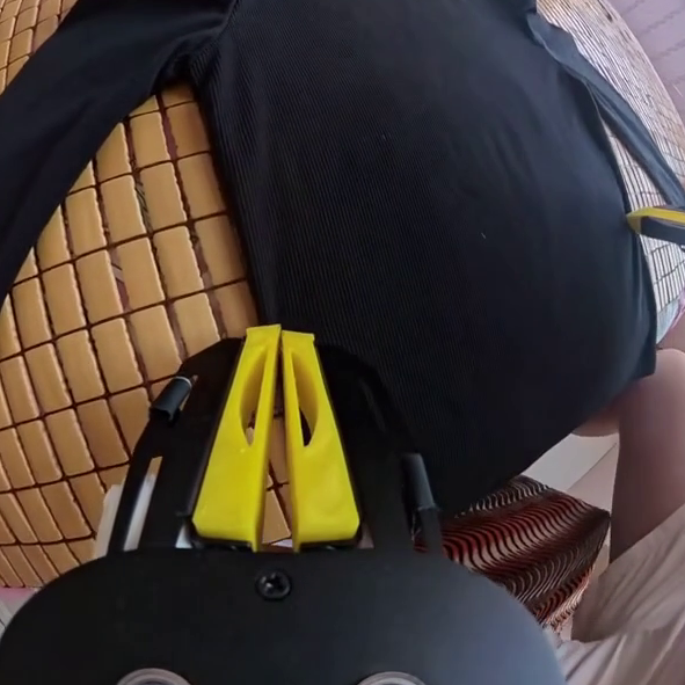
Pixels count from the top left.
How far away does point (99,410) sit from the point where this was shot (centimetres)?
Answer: 14.6
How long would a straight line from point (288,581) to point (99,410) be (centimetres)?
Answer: 15.9
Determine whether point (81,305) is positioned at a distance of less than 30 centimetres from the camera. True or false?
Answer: true
